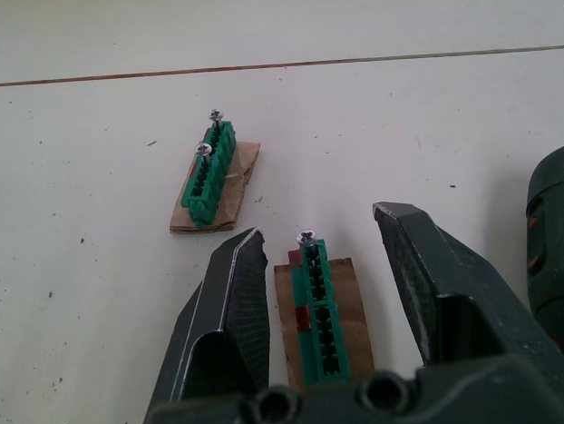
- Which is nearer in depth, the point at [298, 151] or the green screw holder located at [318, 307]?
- The green screw holder located at [318, 307]
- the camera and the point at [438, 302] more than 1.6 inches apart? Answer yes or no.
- Yes
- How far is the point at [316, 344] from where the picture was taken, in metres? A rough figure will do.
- About 0.09 metres
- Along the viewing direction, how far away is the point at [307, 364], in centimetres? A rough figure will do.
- About 9 centimetres
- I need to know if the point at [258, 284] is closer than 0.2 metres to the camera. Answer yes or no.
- Yes
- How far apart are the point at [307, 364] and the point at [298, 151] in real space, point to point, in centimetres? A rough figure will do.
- About 8 centimetres
